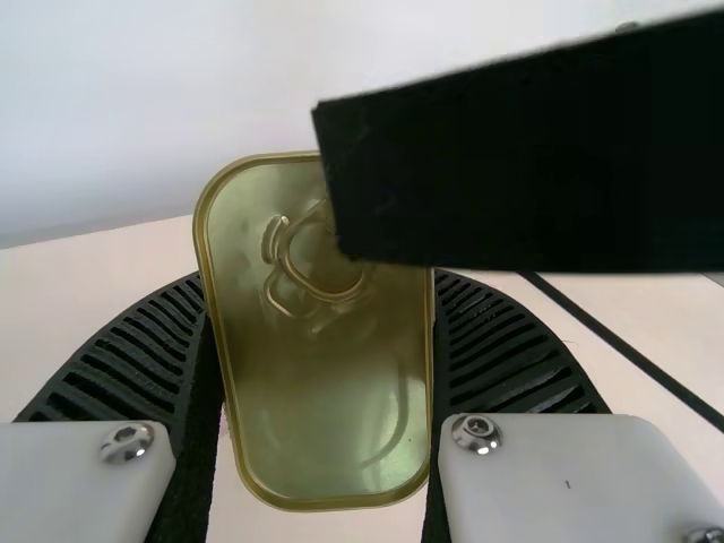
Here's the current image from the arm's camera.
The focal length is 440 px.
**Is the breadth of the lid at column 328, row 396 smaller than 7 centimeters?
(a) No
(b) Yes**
(b)

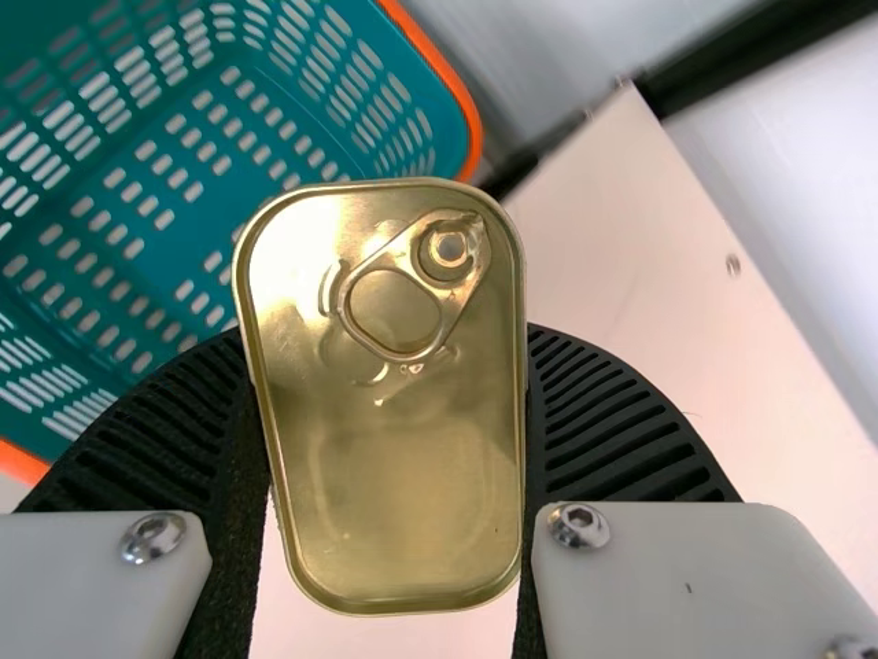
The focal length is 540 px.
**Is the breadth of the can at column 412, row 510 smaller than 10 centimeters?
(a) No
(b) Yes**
(b)

